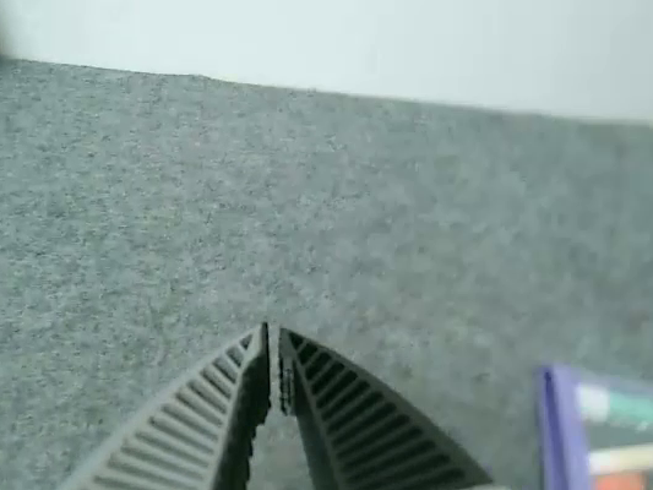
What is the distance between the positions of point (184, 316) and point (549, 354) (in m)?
0.22

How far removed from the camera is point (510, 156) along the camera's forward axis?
476mm

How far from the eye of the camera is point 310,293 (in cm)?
34.8

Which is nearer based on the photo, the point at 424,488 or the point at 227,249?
the point at 424,488

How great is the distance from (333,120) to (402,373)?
25.1 cm

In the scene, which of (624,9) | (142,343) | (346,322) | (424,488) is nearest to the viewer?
(424,488)

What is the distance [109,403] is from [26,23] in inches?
14.47

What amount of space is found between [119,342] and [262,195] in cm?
15.1

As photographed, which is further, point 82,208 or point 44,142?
point 44,142

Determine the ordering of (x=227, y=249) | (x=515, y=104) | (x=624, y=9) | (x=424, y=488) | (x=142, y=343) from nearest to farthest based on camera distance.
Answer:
1. (x=424, y=488)
2. (x=142, y=343)
3. (x=227, y=249)
4. (x=624, y=9)
5. (x=515, y=104)

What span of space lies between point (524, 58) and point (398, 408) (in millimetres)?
470

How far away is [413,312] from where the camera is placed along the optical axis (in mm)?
346

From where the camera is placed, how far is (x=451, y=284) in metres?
0.37

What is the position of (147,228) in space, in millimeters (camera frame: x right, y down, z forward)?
(-120, -11, 369)

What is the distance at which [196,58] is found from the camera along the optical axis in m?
0.50

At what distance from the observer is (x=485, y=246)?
0.40 m

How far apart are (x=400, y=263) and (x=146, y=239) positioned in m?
0.17

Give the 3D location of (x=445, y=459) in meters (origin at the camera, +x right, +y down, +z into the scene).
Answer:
(0.019, 0.034, 0.088)

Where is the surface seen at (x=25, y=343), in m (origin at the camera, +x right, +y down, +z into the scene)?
(-0.165, 0.054, 0.300)

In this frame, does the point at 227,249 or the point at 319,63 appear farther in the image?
the point at 319,63

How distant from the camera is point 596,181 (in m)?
0.47

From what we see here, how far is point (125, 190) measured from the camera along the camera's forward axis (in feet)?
1.29

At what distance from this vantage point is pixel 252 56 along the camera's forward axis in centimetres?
49.5
